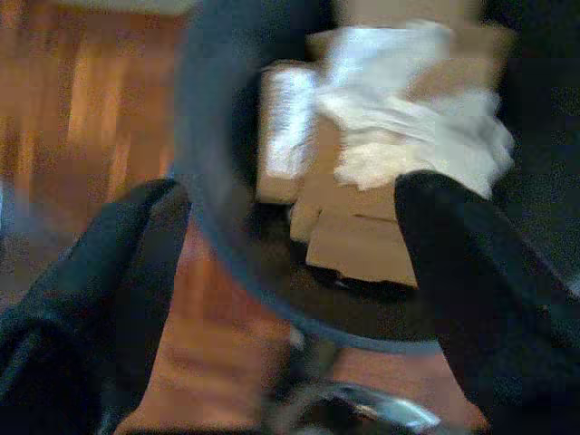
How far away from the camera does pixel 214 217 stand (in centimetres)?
24.6

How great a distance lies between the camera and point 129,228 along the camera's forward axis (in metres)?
0.07

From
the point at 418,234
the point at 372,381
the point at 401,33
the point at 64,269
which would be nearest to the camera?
the point at 64,269

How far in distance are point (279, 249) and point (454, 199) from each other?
242 millimetres

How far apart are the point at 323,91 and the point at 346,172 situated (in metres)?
0.07

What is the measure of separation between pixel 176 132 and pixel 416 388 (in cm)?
52.9

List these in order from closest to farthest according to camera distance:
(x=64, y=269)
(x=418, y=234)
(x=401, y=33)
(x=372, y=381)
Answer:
(x=64, y=269)
(x=418, y=234)
(x=401, y=33)
(x=372, y=381)

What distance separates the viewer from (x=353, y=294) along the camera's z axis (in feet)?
0.97

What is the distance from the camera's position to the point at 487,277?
0.06 metres

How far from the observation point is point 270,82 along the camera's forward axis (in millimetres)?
318

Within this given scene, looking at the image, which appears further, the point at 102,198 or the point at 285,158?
the point at 102,198

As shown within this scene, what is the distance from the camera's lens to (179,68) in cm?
20.8

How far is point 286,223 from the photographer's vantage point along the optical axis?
344 mm

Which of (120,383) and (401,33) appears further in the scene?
(401,33)

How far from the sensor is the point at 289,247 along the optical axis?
32.3 centimetres

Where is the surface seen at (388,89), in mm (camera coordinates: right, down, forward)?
(88, -110, 320)

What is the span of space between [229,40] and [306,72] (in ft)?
0.29

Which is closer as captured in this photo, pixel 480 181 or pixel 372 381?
pixel 480 181

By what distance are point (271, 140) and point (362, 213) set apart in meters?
0.10

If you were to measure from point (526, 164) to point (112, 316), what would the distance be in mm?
359

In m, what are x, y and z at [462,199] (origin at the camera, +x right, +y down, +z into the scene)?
(0.036, -0.003, 0.075)

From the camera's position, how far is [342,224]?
32.7 centimetres

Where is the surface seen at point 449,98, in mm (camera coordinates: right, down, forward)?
(142, -103, 322)
